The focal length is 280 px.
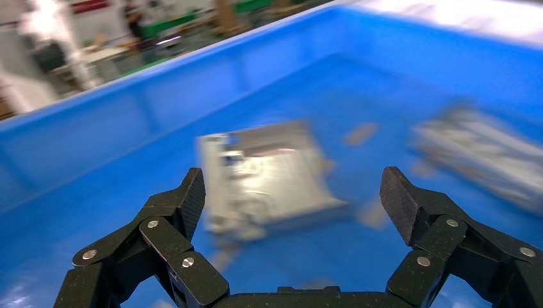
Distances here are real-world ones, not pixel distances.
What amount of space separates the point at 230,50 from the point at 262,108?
0.087 metres

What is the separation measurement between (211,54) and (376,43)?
10.40 inches

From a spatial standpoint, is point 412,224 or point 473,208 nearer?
point 412,224

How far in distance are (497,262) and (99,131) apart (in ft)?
1.149

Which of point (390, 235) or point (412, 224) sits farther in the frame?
point (390, 235)

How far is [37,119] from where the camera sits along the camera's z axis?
269 mm

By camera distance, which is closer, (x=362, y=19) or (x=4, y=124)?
(x=4, y=124)

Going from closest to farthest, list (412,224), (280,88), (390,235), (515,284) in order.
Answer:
(515,284) < (412,224) < (390,235) < (280,88)

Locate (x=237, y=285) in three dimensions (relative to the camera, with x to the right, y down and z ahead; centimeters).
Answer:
(-2.6, 9.8, 21.3)

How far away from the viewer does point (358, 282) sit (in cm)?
20.7

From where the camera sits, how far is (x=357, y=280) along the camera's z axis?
0.682ft

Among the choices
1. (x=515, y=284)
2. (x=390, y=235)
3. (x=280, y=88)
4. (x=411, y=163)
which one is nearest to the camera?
(x=515, y=284)

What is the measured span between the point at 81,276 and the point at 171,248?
0.026 metres

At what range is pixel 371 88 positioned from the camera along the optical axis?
1.333 feet

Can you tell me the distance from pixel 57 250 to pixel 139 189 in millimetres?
87

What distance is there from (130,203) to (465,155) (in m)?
0.341

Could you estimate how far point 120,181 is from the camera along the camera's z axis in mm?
307

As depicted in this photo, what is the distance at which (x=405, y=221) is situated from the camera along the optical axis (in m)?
0.129

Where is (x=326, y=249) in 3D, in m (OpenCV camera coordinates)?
(0.045, 0.076, 0.229)

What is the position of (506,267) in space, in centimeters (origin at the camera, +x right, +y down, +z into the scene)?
(7.7, 3.6, 9.1)

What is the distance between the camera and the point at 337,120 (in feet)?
1.174

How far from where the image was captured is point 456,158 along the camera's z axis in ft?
0.914

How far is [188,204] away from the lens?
130 millimetres
